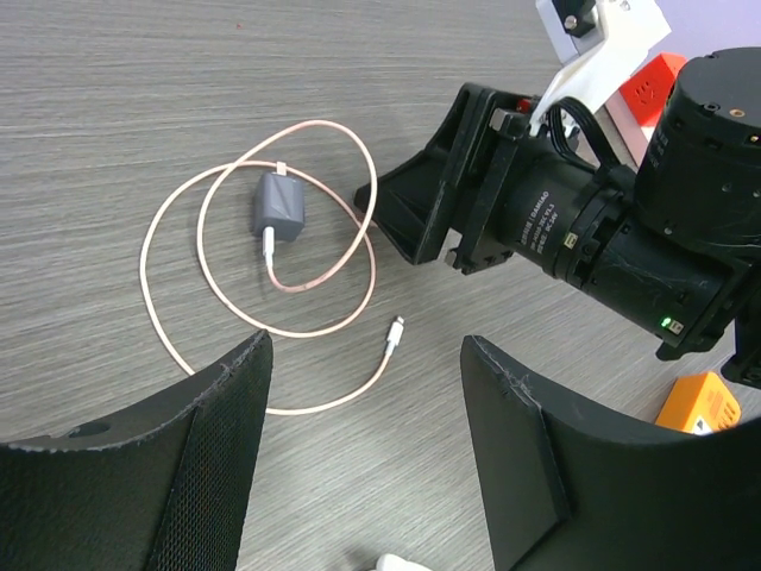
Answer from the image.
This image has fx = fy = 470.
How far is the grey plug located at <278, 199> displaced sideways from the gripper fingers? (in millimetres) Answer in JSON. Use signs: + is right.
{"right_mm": -60}
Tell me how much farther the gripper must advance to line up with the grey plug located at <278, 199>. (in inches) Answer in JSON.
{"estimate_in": 5.9}
